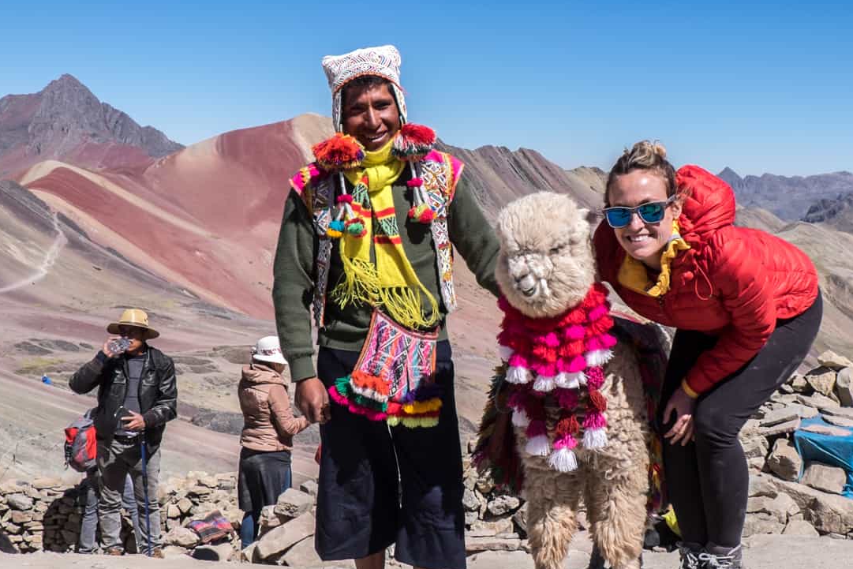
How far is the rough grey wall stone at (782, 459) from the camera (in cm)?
544.5
